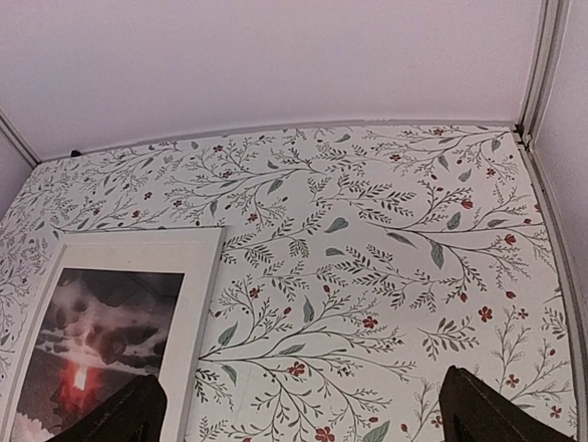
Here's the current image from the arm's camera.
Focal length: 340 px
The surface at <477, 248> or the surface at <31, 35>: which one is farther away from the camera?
The surface at <31, 35>.
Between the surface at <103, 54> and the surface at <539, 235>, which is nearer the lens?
The surface at <539, 235>.
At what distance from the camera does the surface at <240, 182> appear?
Around 0.514 metres.
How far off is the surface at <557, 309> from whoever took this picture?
Around 0.293 metres.
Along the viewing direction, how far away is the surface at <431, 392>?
Around 0.286 metres.
